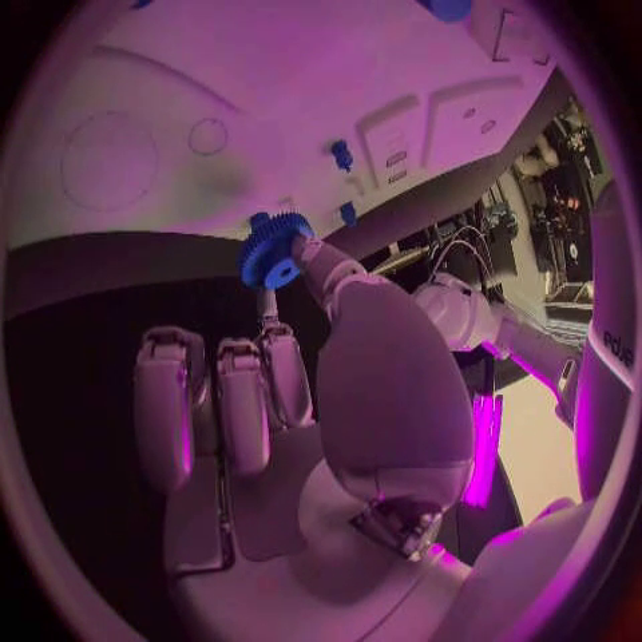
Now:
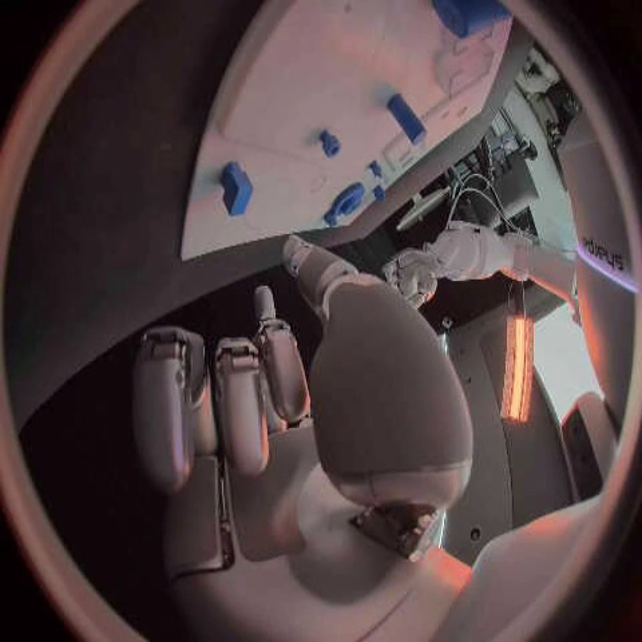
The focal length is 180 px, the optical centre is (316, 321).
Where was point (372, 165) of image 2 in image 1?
[339, 147]
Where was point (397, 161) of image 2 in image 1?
[383, 164]
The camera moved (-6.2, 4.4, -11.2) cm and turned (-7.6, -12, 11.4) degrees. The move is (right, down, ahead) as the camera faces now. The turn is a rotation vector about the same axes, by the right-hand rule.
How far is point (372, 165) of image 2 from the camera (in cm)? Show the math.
In image 1: (339, 147)
Lens distortion: too large to triangulate
Depth ≈ 21.4 cm
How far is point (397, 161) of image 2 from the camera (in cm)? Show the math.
In image 1: (383, 164)
Lens distortion: too large to triangulate
Depth ≈ 23.1 cm
